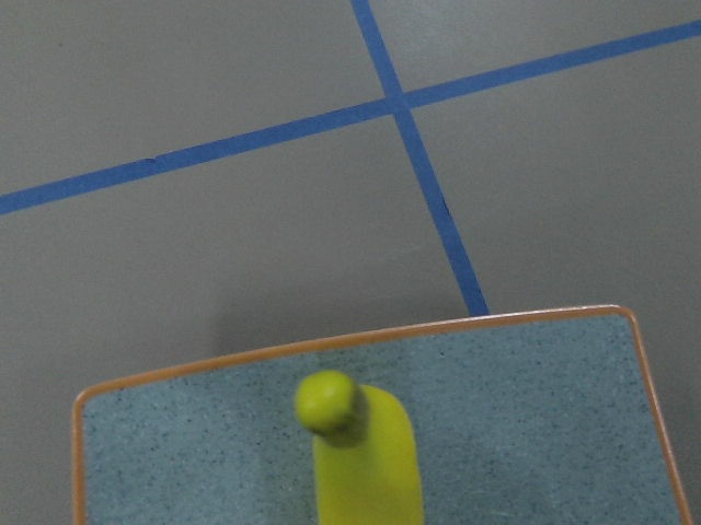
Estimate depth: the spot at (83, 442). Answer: Looks like 17.0 cm.
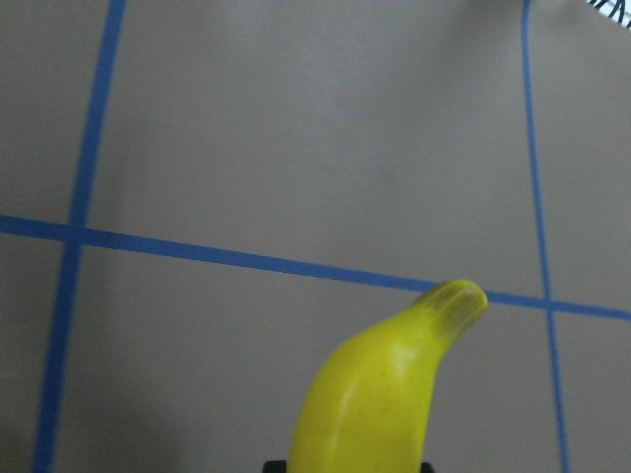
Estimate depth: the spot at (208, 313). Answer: Looks like 30.4 cm.
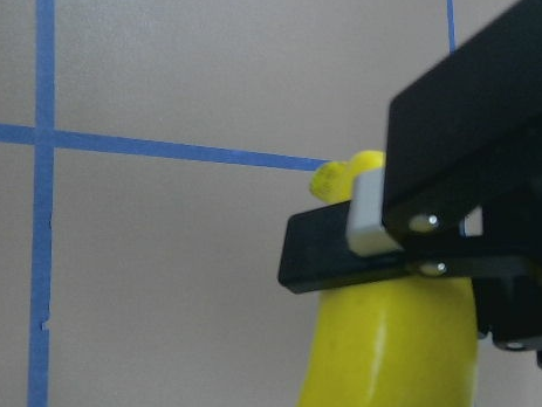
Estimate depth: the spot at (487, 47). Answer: Looks like 9.3 cm.
